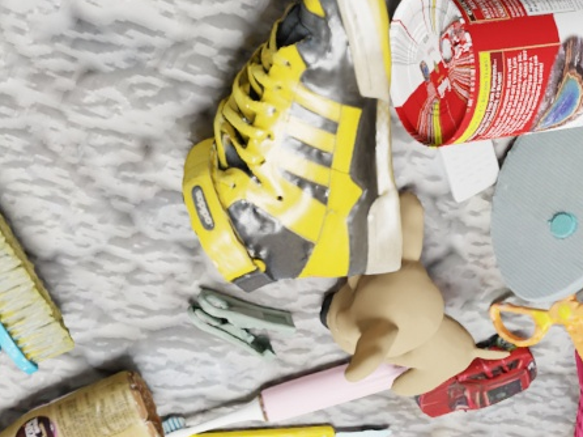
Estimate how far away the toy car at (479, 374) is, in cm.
87.9
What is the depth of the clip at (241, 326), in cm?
79.5
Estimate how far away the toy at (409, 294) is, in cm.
78.8
